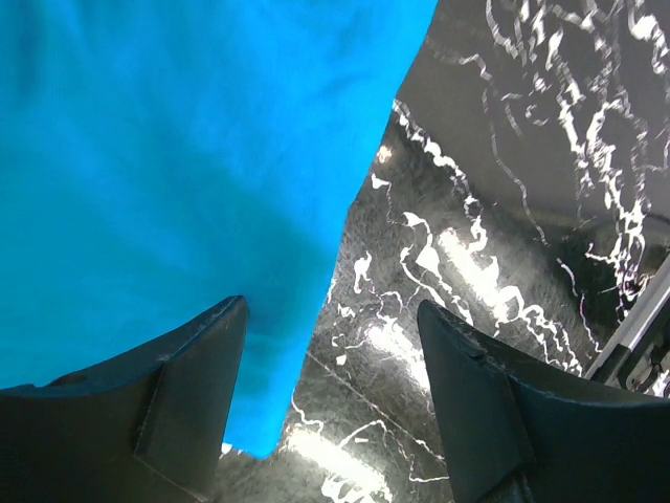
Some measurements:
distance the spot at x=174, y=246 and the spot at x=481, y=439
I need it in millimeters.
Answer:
~114 mm
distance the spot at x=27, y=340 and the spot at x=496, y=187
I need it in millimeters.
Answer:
~256 mm
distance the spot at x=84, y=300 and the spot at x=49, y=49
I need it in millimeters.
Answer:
~81 mm
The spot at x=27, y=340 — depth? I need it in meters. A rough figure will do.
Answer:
~0.14 m
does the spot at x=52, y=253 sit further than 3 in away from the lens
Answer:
yes
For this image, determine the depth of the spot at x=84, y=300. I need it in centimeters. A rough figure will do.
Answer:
~14 cm
